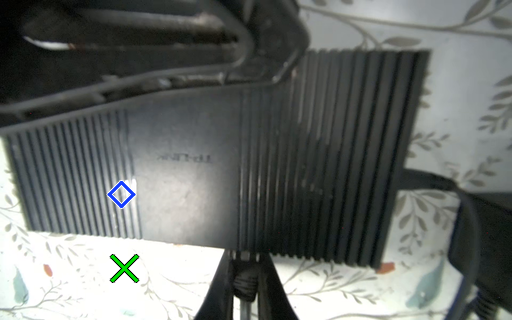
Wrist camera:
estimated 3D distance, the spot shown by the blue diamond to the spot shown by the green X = 2.7 in
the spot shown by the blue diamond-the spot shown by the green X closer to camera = The spot shown by the blue diamond
